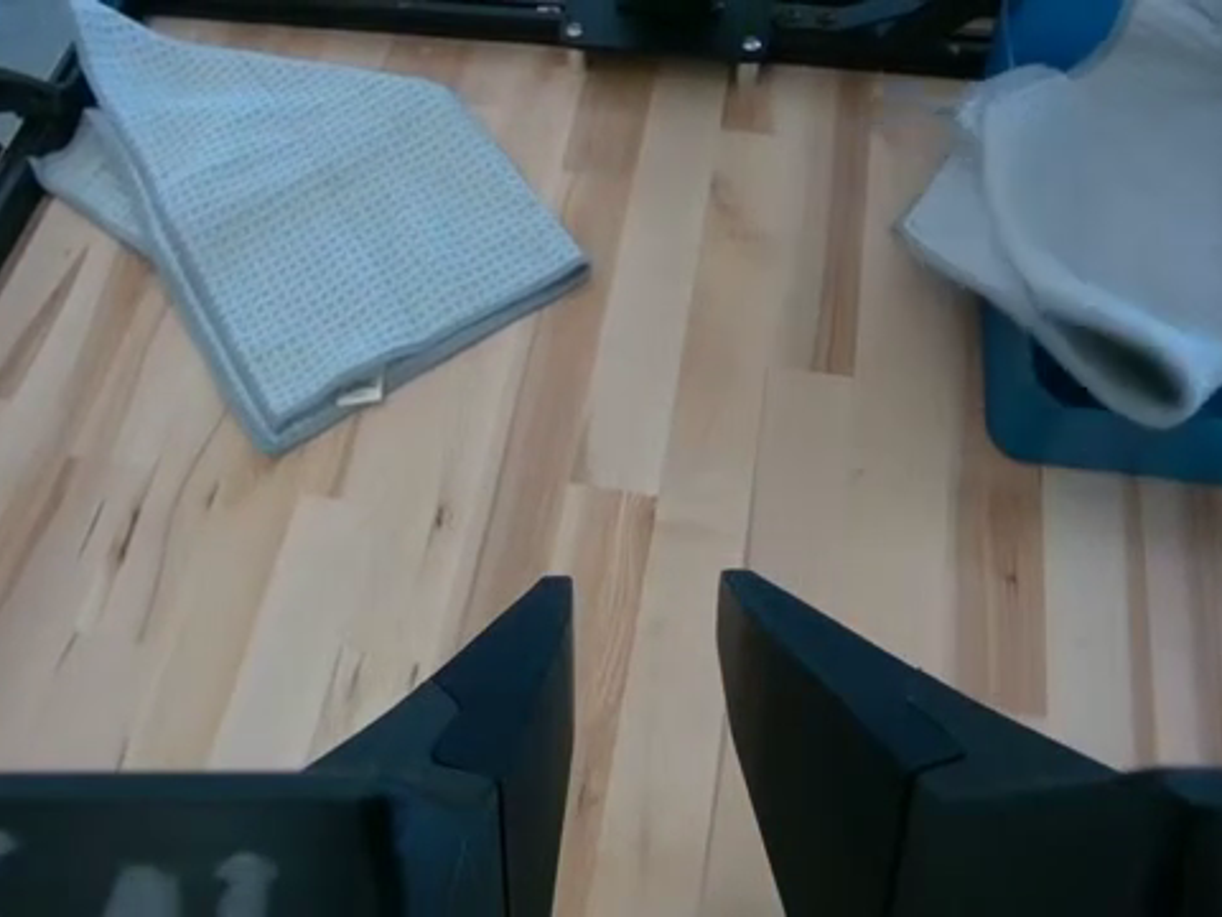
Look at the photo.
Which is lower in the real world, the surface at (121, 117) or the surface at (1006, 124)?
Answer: The surface at (121, 117) is lower.
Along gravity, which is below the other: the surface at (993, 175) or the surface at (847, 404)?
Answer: It's the surface at (847, 404).
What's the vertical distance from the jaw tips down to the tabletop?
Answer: The tips are 26.4cm up.
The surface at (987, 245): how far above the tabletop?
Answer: Its height is 7.7cm.
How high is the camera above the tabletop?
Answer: The camera is at 37.3cm.
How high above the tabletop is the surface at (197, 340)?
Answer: Its height is 0.0cm.
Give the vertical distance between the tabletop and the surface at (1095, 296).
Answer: Its height is 9.4cm.
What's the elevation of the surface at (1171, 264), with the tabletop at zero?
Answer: Its height is 9.7cm.
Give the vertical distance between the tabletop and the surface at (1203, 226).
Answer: Its height is 10.5cm.
